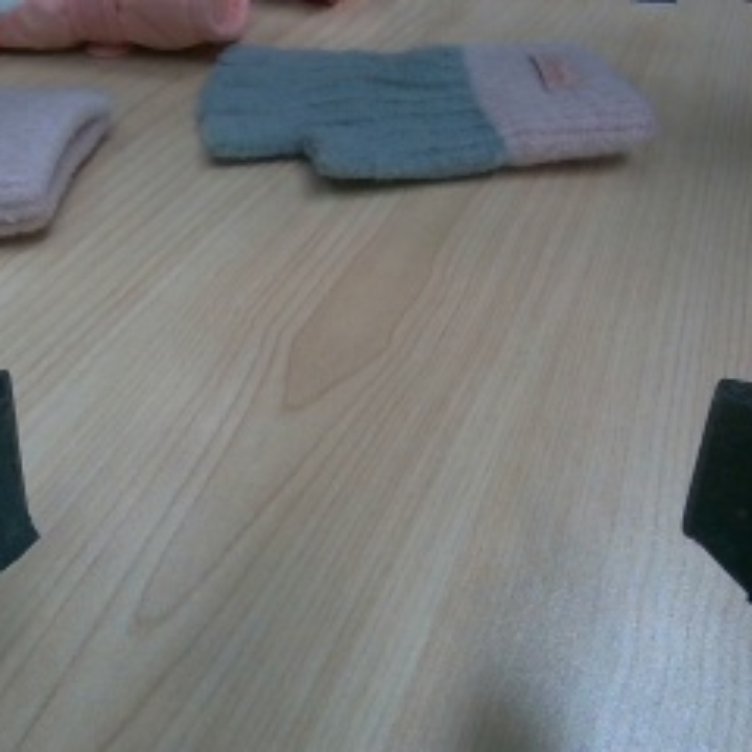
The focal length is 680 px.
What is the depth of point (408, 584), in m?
0.131
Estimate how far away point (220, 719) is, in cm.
11.3
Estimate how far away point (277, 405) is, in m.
0.162
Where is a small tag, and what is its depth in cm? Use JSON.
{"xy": [562, 76], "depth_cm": 24.9}
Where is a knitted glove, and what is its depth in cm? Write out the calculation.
Location: (430, 114)
Edge pixels: (198, 114), (650, 108)
Size in pixels = sqrt((650 - 198)^2 + (114 - 108)^2) = 452 px
Real size: about 16.0 cm
Distance = focal length * real size / size in pixels = 680 * 16.0 / 452 = 24.1 cm
